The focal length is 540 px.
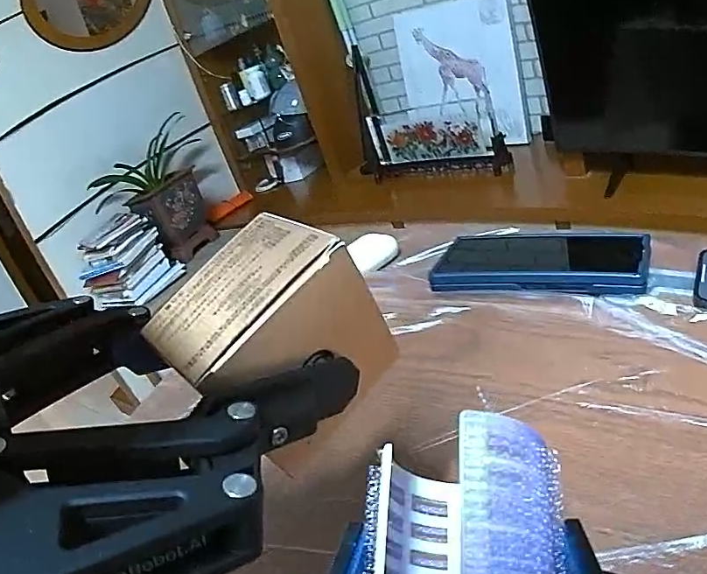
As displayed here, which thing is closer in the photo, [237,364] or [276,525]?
[237,364]

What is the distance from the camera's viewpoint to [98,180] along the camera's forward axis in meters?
1.66

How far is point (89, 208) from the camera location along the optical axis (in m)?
1.69

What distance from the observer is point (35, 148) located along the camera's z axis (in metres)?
1.54

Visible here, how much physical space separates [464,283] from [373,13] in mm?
1671

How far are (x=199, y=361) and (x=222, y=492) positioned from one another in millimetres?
51

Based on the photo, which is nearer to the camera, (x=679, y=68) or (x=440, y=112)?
(x=679, y=68)

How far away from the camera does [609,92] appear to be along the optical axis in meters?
1.09

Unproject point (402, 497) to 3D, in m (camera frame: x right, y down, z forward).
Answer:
(0.009, 0.042, 0.102)

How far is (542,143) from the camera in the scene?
1584 millimetres

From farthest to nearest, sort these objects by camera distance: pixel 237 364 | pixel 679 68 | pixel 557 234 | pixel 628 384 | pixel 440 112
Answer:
pixel 440 112 > pixel 679 68 > pixel 557 234 > pixel 628 384 > pixel 237 364

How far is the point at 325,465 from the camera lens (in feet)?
0.97

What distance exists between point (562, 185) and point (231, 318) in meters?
1.26

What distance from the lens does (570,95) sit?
3.785 feet

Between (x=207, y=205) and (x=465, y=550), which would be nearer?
(x=465, y=550)

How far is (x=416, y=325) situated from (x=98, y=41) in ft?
6.26

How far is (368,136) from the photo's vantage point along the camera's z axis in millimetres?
1686

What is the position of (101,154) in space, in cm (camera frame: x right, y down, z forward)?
(-89.0, -49.8, 171.1)

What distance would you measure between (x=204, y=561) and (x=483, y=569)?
5.4 cm

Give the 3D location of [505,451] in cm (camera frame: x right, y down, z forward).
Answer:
(3.0, 3.2, 10.0)

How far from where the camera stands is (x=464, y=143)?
148.0cm

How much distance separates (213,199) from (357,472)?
1.95 metres

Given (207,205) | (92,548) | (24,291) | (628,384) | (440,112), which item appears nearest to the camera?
(92,548)
